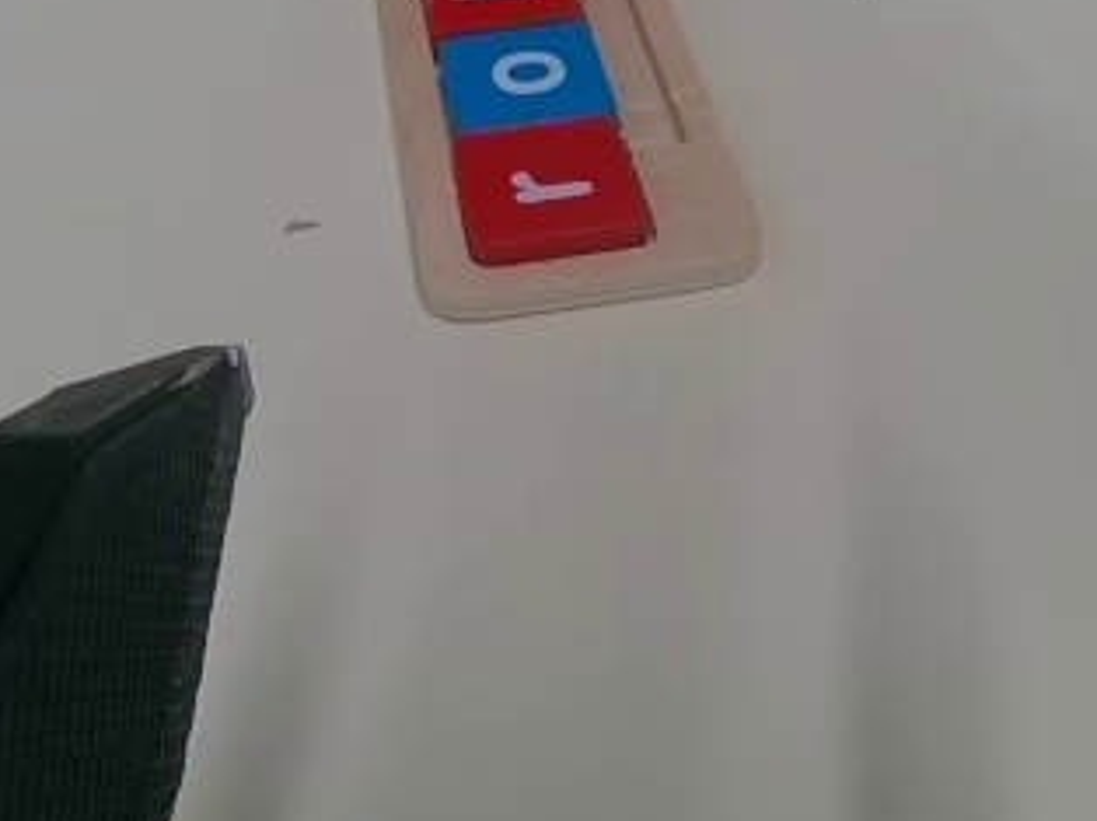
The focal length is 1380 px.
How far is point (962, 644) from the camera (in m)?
0.20
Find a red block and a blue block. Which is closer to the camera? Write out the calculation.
Red block: pixel (550, 193), depth ≈ 26.2 cm
Blue block: pixel (518, 78), depth ≈ 28.9 cm
Compare the depths: 26.2 < 28.9
Answer: red block
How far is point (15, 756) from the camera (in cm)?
6.5
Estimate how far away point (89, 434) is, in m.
0.08
